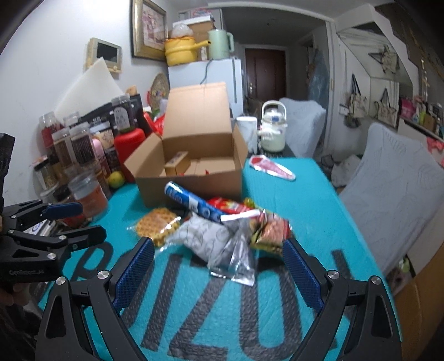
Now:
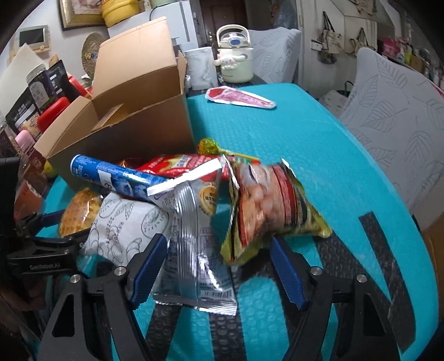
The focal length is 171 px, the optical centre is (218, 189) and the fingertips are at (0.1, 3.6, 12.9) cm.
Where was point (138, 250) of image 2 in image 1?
[213, 244]
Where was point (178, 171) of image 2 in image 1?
[232, 210]
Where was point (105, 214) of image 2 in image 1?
[195, 223]
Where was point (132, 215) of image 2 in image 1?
[212, 227]
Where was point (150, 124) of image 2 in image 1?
[219, 181]
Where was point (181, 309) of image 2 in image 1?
[226, 280]
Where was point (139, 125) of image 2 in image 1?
[213, 180]
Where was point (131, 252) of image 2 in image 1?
[208, 244]
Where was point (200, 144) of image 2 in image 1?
[244, 200]
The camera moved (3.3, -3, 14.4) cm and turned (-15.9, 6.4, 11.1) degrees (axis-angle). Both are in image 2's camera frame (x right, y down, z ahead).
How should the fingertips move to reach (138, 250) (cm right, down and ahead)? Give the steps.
In image 1: (213, 244)
Lens distortion: too large to triangulate
Depth ≈ 11.3 cm
Right of the camera ≈ -6.0 cm
Down from the camera ≈ 4.5 cm
From the fingertips = (right, down, depth) − fingertips = (-6.0, 4.5, 11.3) − (0.1, 3.6, 12.9) = (-6.1, 0.9, -1.6) cm
Is that point where the fingertips would close? no
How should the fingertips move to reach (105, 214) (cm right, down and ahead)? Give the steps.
In image 1: (195, 223)
Lens distortion: too large to triangulate
Depth ≈ 12.1 cm
Right of the camera ≈ -9.6 cm
Down from the camera ≈ 2.1 cm
From the fingertips = (right, down, depth) − fingertips = (-9.6, 2.1, 12.1) − (0.1, 3.6, 12.9) = (-9.7, -1.5, -0.8) cm
Is that point where the fingertips would close? no
